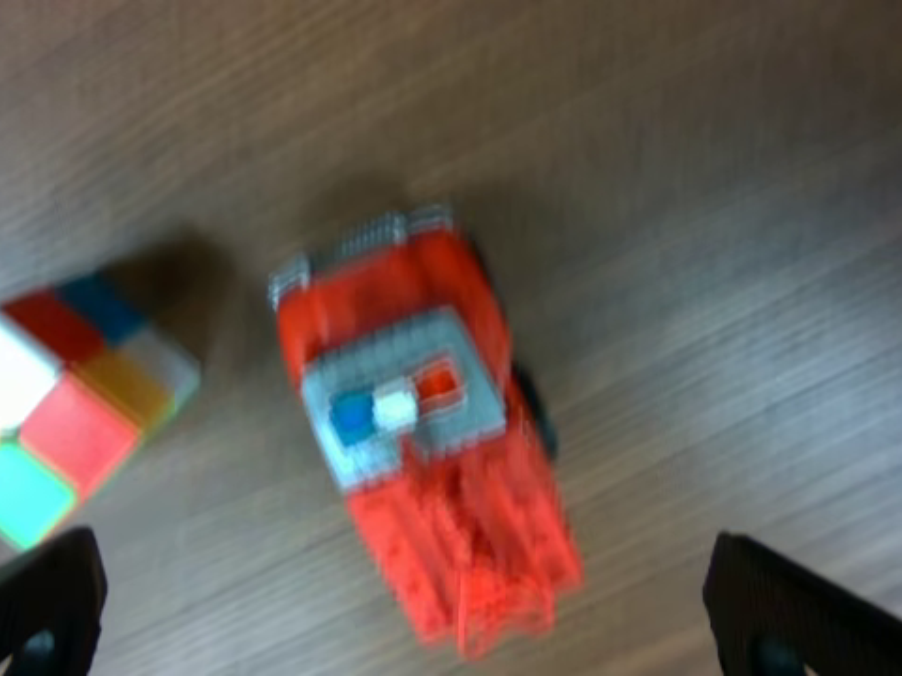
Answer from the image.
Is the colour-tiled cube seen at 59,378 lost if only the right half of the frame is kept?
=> yes
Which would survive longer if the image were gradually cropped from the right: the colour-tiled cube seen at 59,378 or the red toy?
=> the colour-tiled cube
